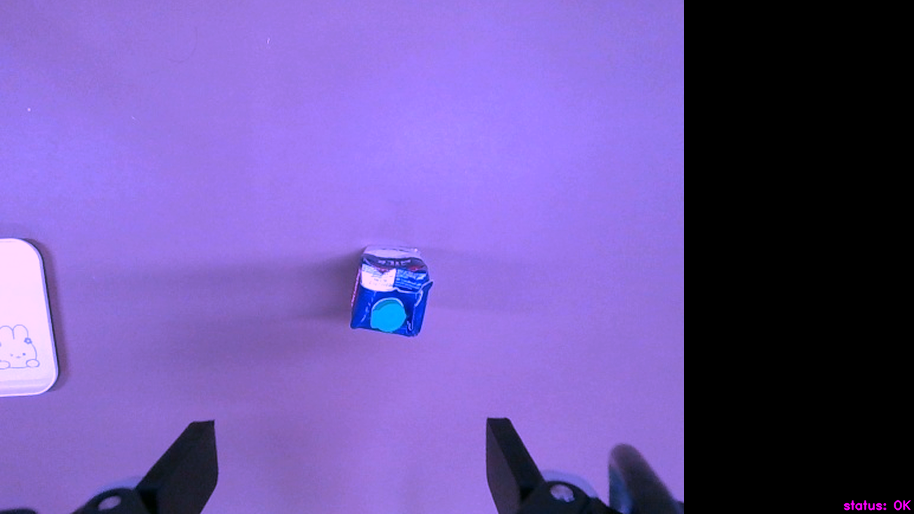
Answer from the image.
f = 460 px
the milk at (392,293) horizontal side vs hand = Right
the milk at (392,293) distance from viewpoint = 43 cm
